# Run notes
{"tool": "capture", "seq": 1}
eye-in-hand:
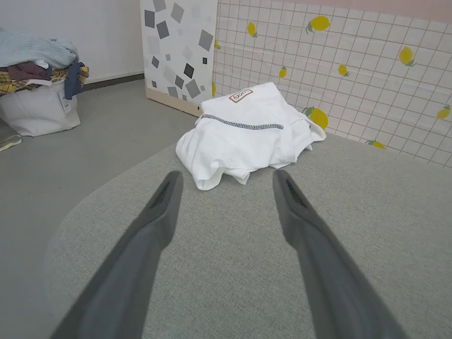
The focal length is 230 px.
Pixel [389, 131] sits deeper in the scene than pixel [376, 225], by sixty centimetres.
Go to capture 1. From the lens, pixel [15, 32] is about eighty-eight centimetres away.
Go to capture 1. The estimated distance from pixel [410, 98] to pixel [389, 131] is fourteen centimetres.
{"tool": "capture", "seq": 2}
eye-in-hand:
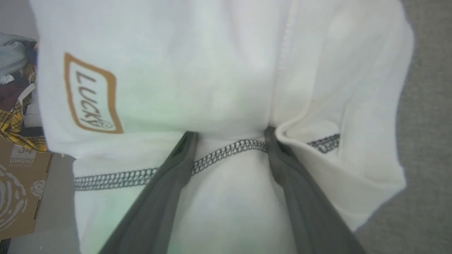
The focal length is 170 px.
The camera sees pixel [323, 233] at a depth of five centimetres.
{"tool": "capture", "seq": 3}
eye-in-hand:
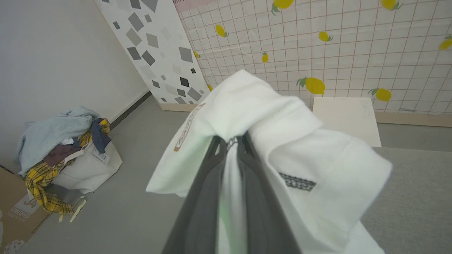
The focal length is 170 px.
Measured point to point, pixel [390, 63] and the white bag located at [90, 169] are one hundred forty-five centimetres apart.
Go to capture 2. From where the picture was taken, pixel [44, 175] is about ninety-three centimetres away.
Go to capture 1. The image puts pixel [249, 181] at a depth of thirty-four centimetres.
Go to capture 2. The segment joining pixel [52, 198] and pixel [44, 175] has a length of fourteen centimetres.
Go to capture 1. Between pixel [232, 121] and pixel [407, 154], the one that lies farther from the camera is pixel [407, 154].
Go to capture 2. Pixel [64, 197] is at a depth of eighty-six centimetres.
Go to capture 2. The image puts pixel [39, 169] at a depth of ninety-one centimetres.
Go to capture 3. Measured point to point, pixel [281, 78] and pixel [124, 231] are one hundred centimetres apart.
